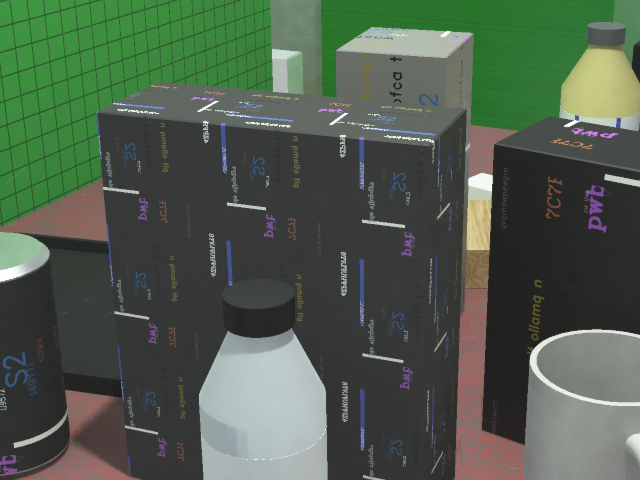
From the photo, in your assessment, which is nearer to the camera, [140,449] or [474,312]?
[140,449]

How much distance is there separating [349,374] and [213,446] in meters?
0.093

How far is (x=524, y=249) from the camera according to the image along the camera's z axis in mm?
613

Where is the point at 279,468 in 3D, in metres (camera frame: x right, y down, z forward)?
(-0.017, 0.095, 0.479)

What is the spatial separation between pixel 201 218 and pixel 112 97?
572 mm

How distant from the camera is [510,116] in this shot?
282.6cm

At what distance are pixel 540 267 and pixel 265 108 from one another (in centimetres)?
17.3

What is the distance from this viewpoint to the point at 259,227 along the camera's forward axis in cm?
54.2

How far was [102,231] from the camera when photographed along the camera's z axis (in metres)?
0.973

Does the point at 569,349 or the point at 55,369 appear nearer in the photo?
the point at 569,349

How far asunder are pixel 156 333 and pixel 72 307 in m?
0.257

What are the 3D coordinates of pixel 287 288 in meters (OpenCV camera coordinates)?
(-0.014, 0.020, 0.482)

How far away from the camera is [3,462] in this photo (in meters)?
0.624

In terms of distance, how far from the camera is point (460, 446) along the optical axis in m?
0.654

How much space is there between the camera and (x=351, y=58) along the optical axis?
27.74 inches

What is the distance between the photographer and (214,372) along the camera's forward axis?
484 mm

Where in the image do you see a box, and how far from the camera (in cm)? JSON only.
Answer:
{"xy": [307, 227], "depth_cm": 53.3}

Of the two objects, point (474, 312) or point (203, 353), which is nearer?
point (203, 353)
